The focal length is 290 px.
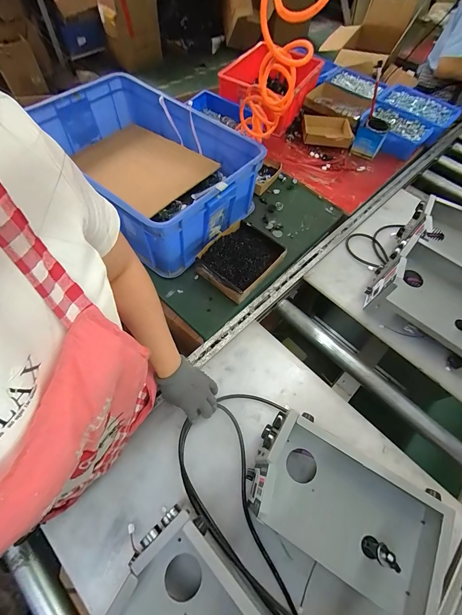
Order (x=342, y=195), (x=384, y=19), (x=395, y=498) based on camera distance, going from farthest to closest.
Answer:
(x=384, y=19)
(x=342, y=195)
(x=395, y=498)

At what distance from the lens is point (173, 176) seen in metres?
0.977

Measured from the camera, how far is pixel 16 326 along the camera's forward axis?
19.6 centimetres

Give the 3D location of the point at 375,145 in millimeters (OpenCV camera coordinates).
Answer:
(524, -588, 1037)

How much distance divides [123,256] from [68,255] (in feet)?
0.654

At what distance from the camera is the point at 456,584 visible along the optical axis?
515 millimetres

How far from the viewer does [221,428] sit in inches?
23.65

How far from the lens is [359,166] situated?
3.486ft

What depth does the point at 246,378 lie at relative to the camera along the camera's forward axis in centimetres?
66.4

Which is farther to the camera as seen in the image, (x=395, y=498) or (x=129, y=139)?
(x=129, y=139)

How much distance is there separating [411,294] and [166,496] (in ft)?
2.306

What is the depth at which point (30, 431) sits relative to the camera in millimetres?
208

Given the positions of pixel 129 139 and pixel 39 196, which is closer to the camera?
pixel 39 196

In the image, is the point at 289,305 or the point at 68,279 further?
the point at 289,305

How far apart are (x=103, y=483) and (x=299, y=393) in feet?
1.442

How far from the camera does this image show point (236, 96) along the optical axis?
1082 millimetres

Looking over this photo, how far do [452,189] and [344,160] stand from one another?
0.425 m

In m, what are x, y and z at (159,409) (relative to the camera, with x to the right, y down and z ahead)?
(-0.157, 0.223, 0.626)

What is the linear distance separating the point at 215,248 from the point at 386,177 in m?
0.727

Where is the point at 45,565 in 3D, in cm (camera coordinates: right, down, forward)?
(-33.3, 46.2, 51.1)

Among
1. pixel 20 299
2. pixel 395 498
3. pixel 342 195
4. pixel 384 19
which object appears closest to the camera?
pixel 20 299

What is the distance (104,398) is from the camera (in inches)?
11.23

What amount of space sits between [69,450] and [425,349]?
0.789 meters
